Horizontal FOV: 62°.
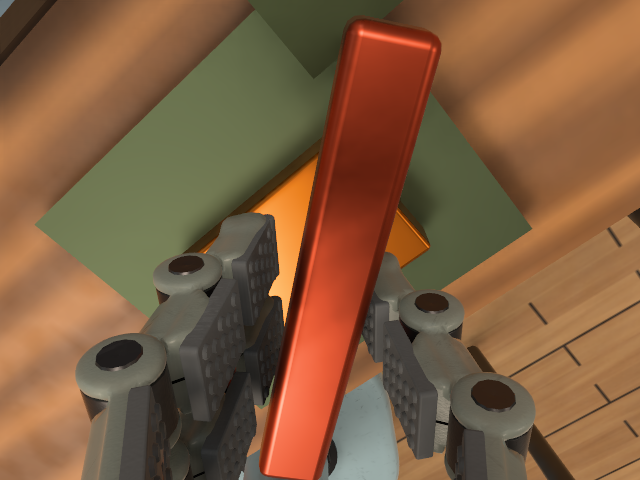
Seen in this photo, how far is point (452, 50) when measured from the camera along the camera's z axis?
206mm

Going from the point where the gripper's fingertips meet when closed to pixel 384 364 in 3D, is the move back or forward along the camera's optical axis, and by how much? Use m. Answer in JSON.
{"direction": "back", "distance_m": 0.022}

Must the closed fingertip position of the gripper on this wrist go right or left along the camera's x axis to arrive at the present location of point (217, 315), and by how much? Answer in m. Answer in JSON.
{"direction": "left", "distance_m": 0.018}

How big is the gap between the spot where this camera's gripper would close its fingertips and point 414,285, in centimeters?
10.6

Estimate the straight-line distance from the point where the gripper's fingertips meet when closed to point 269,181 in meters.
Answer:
0.082

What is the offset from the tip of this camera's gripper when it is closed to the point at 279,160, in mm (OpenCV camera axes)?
(-15, -47, 68)

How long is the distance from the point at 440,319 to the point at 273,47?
0.124 meters

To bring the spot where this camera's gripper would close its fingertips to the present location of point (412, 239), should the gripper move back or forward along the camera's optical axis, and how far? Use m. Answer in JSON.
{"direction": "forward", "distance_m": 0.065}

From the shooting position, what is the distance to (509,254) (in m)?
0.248

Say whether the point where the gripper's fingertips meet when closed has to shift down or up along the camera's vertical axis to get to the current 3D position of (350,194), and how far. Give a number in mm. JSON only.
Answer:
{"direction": "up", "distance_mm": 25}

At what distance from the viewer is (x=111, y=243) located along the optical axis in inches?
9.07

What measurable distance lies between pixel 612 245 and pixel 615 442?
2.007 ft

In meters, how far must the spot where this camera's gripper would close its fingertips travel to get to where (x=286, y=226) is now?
0.066

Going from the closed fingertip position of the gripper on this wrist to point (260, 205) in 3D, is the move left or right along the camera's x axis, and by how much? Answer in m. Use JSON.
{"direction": "left", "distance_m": 0.021}

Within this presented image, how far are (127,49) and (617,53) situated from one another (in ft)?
0.623

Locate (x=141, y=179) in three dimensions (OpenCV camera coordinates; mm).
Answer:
(-73, -25, 217)

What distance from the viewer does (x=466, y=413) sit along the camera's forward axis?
9.4 centimetres

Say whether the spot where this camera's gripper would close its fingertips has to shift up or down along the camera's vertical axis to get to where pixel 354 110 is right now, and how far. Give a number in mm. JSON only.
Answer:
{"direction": "up", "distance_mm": 40}

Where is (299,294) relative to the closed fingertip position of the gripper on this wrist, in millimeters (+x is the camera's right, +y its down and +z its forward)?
(-3, -3, -26)

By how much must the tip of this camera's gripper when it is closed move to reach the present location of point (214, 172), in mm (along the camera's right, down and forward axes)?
(-41, -43, 71)
